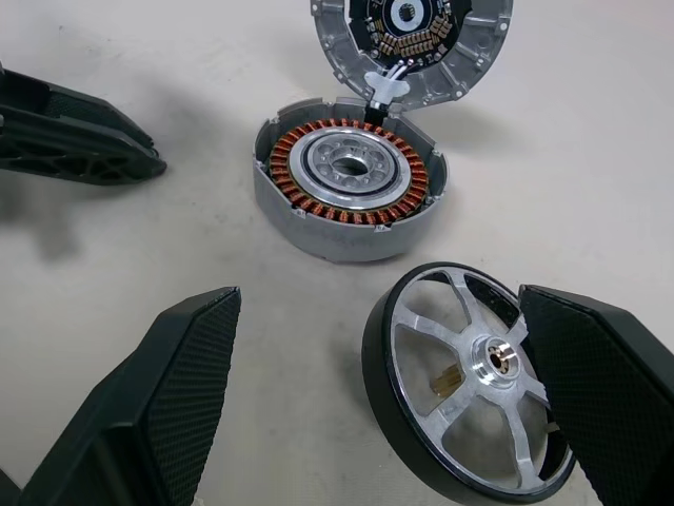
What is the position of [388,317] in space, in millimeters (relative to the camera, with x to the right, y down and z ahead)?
(17, 20, 133)

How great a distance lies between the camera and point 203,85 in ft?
0.819

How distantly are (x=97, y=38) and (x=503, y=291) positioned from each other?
0.288m

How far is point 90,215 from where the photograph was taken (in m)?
0.182

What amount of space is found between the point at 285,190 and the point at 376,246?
0.045 m

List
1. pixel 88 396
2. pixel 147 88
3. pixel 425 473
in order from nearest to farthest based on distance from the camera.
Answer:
pixel 88 396, pixel 425 473, pixel 147 88

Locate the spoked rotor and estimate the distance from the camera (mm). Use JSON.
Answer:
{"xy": [463, 390], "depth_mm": 128}

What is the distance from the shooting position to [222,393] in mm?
90

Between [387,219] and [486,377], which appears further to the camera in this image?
[387,219]

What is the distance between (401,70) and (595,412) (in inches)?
7.17

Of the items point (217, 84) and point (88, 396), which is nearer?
point (88, 396)

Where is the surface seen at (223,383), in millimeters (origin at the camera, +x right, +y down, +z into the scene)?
(-24, 28, 90)

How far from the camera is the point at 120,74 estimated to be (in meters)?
0.247

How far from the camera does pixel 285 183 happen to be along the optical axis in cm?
18.1

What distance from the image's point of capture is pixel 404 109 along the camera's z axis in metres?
0.224

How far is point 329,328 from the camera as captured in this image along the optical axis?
16.7 centimetres

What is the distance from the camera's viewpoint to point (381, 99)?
21.5cm

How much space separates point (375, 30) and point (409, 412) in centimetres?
17.7
